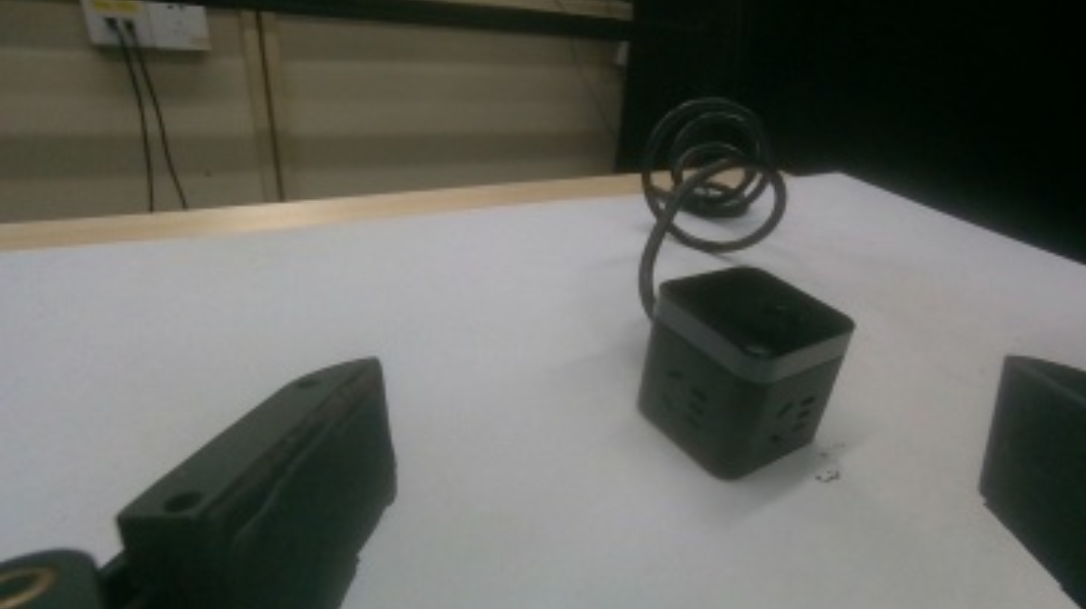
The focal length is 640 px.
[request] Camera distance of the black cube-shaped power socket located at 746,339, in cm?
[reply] I'd estimate 21.8 centimetres.
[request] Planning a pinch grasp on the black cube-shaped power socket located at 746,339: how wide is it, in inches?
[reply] Approximately 2.9 inches.
